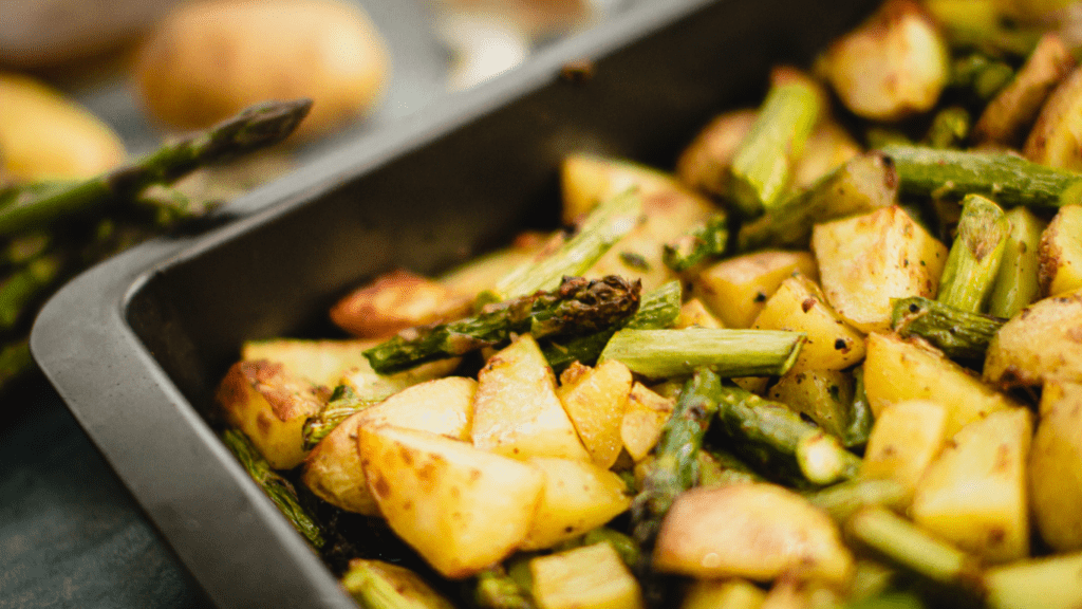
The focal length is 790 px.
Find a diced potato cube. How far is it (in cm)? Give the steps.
Location: (749, 536)
Edge pixels: (660, 530), (851, 554)
Size in the image = √((851 - 660)² + (554 - 530)²) = 193 px
True size ≈ 2.7 cm
Depth = focal length × true size / size in the image = 790 × 2.7 / 193 = 11.1 cm
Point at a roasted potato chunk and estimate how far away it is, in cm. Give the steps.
Location: (269, 408)
Edge pixels: (235, 363), (303, 460)
Size in the image = √((303 - 235)² + (460 - 363)²) = 118 px
True size ≈ 2.2 cm
Depth = focal length × true size / size in the image = 790 × 2.2 / 118 = 14.7 cm
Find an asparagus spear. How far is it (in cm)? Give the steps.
Location: (511, 318)
Edge pixels: (365, 355), (639, 289)
Size in the image = √((639 - 365)² + (355 - 289)²) = 282 px
True size ≈ 5.5 cm
Depth = focal length × true size / size in the image = 790 × 5.5 / 282 = 15.4 cm
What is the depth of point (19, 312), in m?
0.19
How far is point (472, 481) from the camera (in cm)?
11.6
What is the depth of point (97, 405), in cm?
12.5
